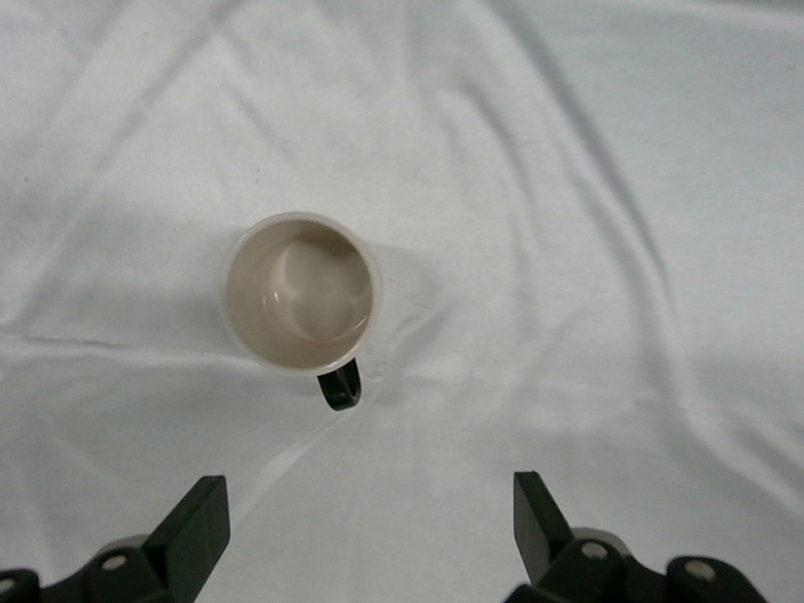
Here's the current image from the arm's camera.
How should the jaws travel relative to themselves to get to the cup? (Unit: centimetres) Answer: Left 6.2 centimeters, then up 4.8 centimeters, then forward 20.3 centimeters
Is the cloth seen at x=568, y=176 on the left or right of the gripper as seen in the photo? Answer: Right
My camera shows the cloth; should I move up or down in this frame to point straight at it? Answer: Up
The cloth: how far in front of the fingers, along the direction the hand points? (Unit: centimetres) Answer: 20.2 centimeters
